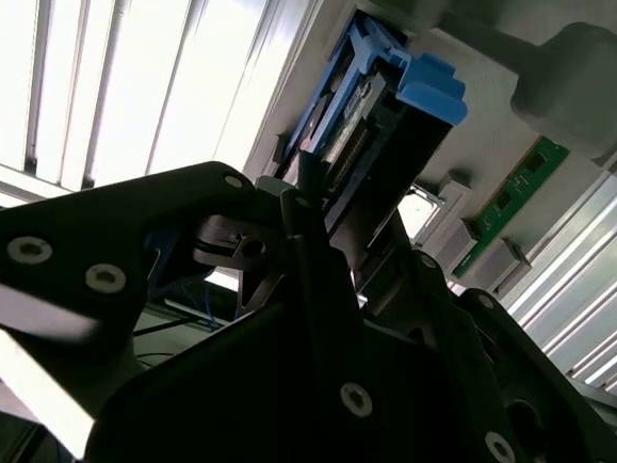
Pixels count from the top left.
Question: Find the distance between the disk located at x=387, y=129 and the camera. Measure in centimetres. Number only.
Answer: 12.1

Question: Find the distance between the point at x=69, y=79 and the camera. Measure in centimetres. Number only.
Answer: 26.0

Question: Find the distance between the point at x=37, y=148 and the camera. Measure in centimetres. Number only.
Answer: 28.9

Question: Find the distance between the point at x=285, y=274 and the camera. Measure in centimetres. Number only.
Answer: 9.4

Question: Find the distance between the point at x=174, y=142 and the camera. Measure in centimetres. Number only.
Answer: 28.1

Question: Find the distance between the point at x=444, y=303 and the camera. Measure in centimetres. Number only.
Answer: 10.1

